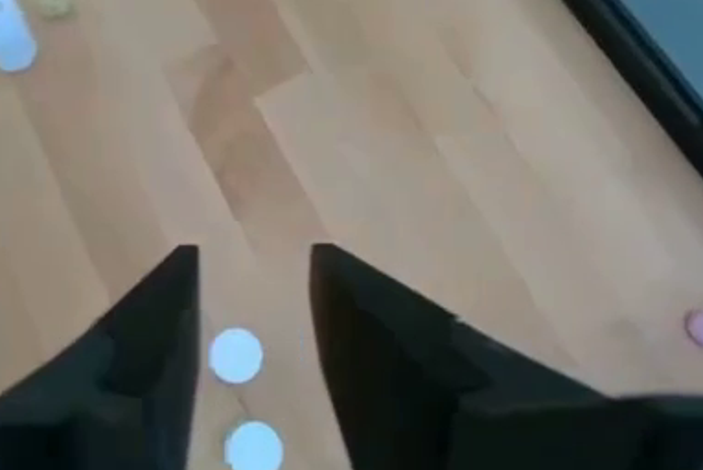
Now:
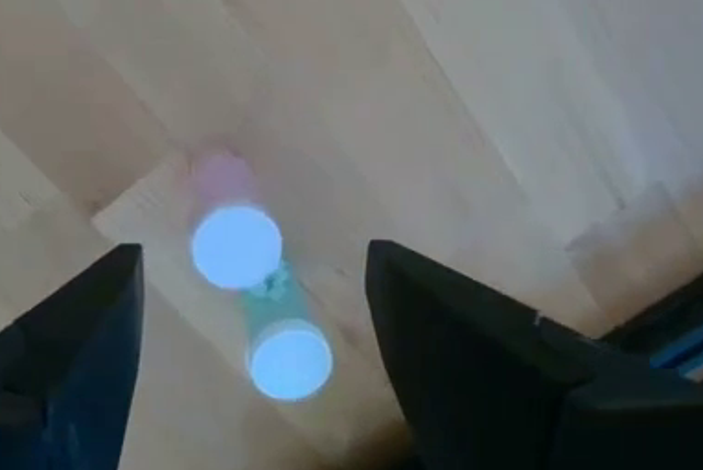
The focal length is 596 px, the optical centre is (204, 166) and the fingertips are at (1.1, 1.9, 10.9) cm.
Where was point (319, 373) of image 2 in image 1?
[274, 459]
